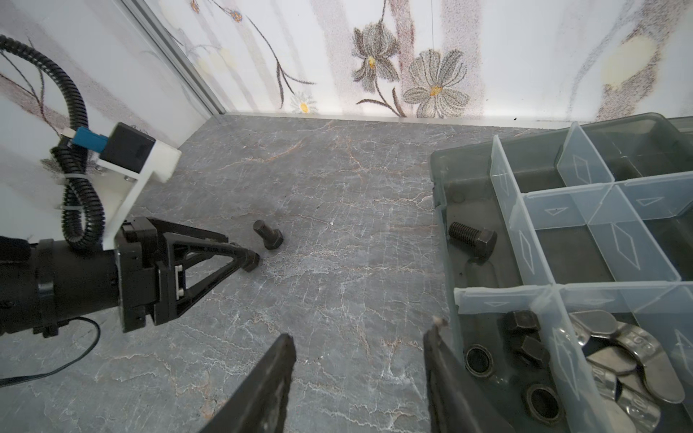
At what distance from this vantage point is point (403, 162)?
0.344m

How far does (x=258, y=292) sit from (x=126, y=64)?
59.0cm

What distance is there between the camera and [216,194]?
43.9 centimetres

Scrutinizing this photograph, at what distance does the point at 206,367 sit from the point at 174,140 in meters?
0.580

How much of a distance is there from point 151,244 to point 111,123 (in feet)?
1.701

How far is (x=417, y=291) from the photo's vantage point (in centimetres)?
23.9

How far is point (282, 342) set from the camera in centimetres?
8.5

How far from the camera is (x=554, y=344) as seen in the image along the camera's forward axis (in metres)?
0.166

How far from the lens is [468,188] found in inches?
11.17

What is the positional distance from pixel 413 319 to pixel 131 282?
0.753 ft

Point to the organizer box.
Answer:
(442, 179)

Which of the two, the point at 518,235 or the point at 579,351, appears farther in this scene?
the point at 518,235

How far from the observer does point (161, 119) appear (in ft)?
1.960

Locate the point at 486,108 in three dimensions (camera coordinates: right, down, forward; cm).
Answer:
(19.4, -13.8, 36.4)

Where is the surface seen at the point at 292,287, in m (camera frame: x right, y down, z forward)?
(-0.072, 0.086, 0.282)

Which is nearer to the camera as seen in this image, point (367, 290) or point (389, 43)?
point (367, 290)

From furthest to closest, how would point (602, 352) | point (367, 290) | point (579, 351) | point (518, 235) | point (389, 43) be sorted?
point (389, 43)
point (367, 290)
point (518, 235)
point (602, 352)
point (579, 351)

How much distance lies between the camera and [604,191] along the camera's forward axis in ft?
0.616

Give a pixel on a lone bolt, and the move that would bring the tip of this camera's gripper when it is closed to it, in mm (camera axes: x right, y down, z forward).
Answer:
(472,238), offset (112, -23, 139)
